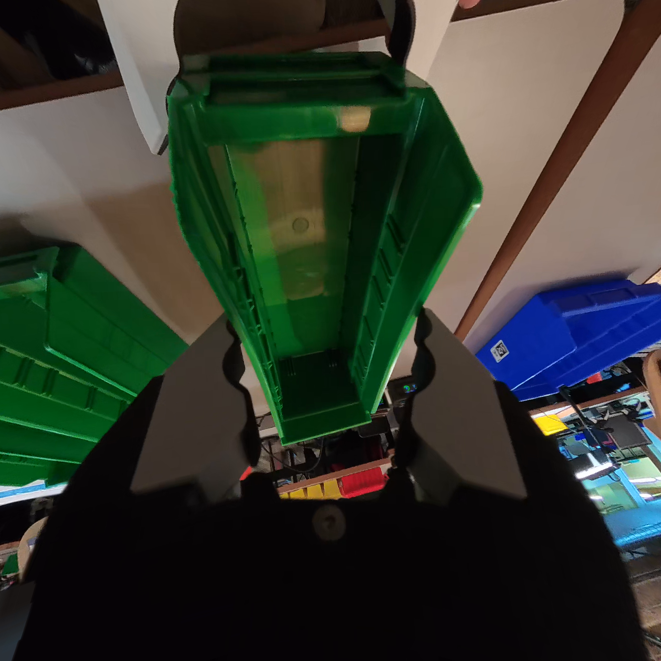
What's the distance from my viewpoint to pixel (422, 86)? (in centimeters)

It's 11.1 cm away.

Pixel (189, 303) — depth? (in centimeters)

It's 30.3 cm away.

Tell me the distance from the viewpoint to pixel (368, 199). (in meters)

Pixel (368, 199) sits about 0.174 m away.

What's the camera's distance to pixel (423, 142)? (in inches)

Pixel (423, 142) sits about 4.6 in away.

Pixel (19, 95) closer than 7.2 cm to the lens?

No

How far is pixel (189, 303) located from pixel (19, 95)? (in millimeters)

It's about 181 mm.

